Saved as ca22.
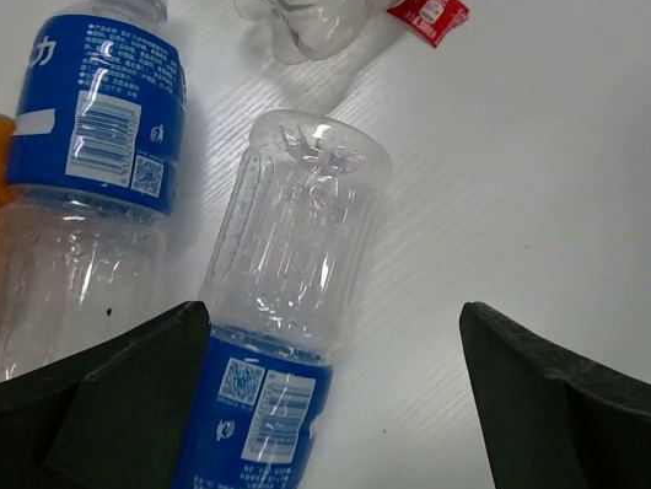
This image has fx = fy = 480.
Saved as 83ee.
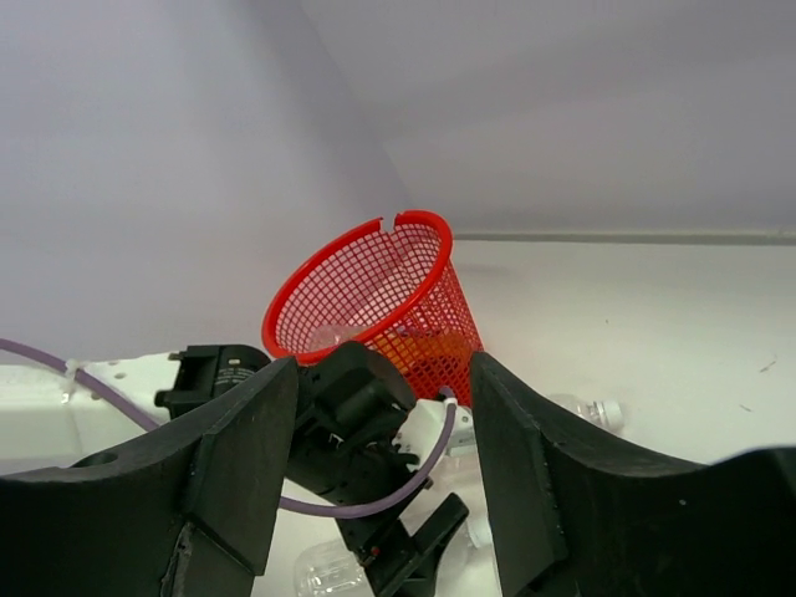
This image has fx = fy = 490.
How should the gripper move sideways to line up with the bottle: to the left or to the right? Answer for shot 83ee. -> Right
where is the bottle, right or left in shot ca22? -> Left
